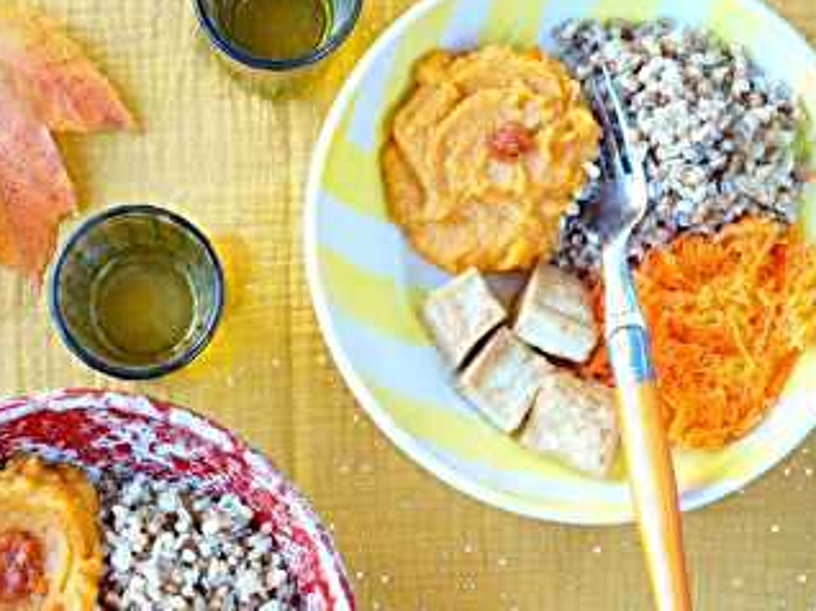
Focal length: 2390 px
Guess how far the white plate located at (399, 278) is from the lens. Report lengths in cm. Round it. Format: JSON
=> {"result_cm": 96}
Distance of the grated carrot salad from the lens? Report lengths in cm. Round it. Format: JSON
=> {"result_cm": 94}
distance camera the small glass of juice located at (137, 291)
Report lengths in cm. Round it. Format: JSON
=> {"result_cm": 98}
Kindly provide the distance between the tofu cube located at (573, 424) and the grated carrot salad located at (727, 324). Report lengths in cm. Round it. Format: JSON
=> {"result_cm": 7}
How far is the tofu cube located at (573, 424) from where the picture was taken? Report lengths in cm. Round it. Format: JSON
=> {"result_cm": 94}
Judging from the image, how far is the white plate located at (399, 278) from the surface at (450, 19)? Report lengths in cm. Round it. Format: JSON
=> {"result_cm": 11}
